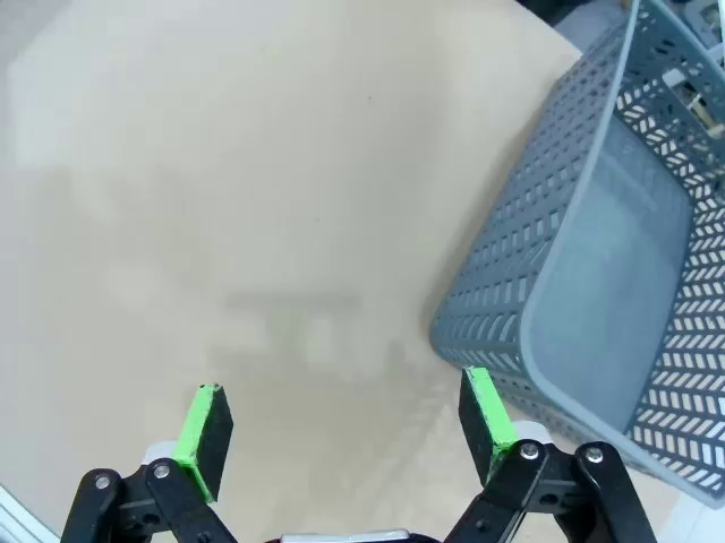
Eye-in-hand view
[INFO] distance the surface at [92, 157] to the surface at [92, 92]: 2.2 inches
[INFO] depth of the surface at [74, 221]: 8.8 inches
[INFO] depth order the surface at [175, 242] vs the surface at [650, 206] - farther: The surface at [650, 206]
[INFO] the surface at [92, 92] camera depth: 9.2 inches
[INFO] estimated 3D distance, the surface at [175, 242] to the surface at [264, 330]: 3.1 inches
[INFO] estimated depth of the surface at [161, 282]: 9.2 inches
